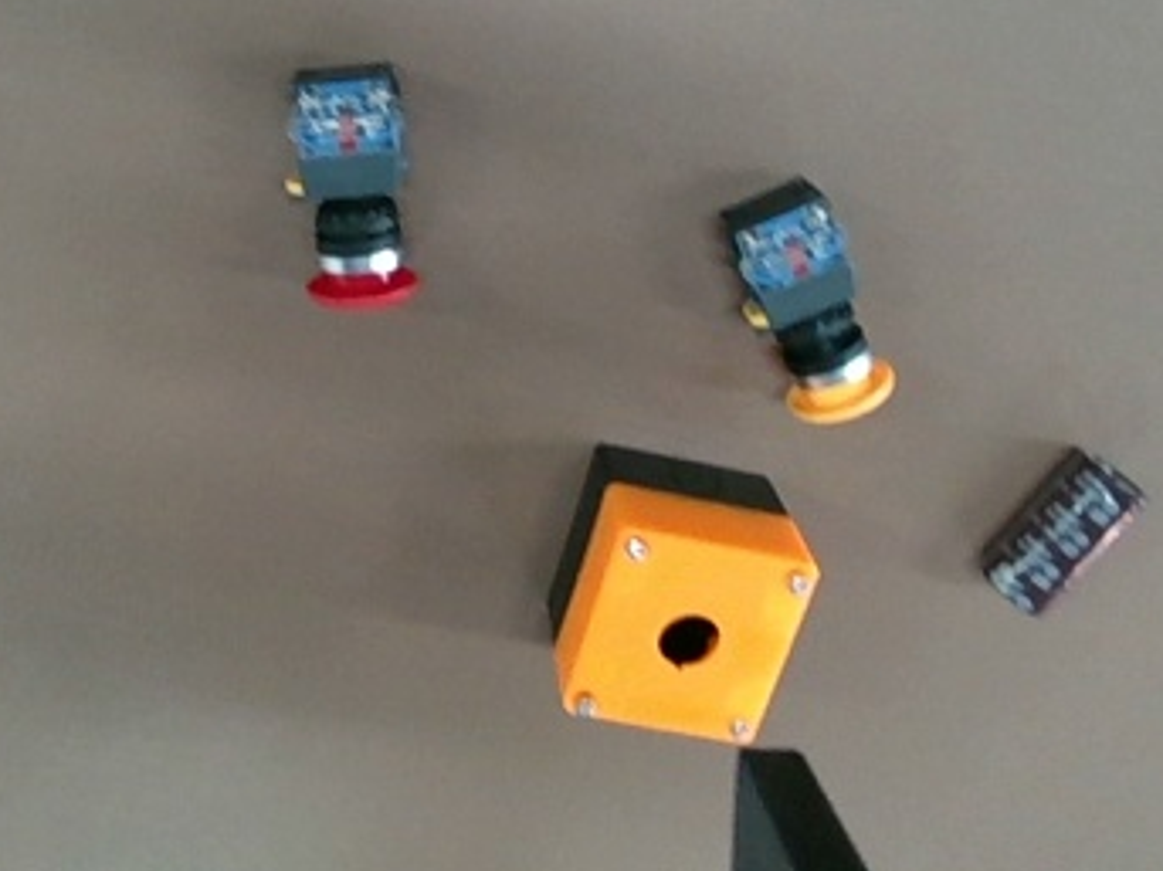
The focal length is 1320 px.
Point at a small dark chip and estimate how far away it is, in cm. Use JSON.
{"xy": [1056, 533], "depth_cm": 49.6}
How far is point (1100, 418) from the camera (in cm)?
50.1
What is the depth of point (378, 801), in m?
0.559
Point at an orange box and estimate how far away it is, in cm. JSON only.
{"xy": [690, 598], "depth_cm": 45.3}
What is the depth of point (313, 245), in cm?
46.5
